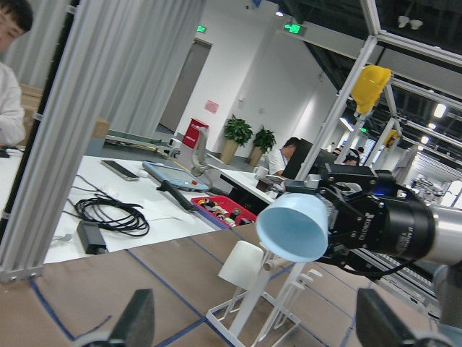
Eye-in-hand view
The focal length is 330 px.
Q: Depth estimate for the cup seen at (x=292, y=224), please. Answer in cm. Number only.
A: 43.0
Q: What's the actual width across the cup seen at (x=292, y=224) (cm)? Number only.
A: 8.9
